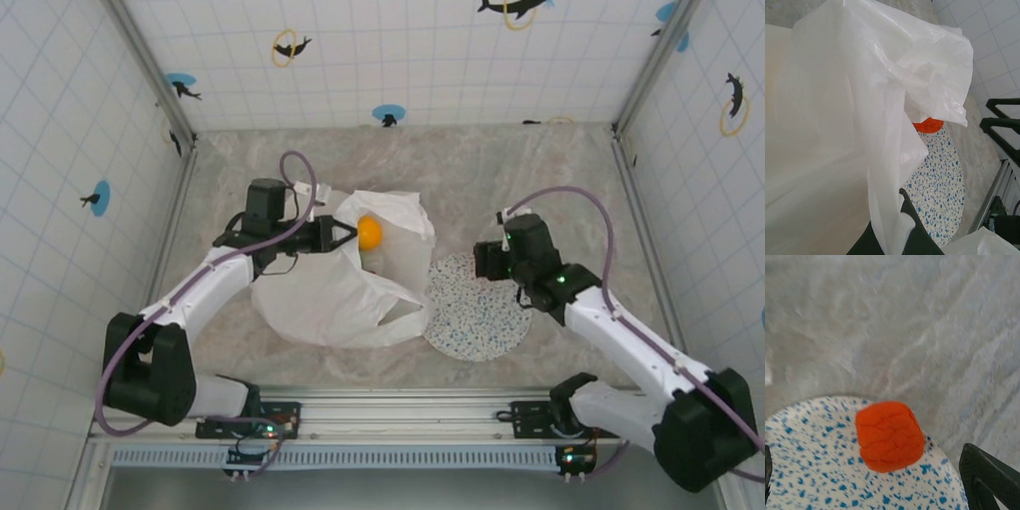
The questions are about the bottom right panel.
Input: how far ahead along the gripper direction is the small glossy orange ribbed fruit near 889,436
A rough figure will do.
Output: 6 cm
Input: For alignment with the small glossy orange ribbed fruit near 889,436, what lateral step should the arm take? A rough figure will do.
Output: right by 2 cm
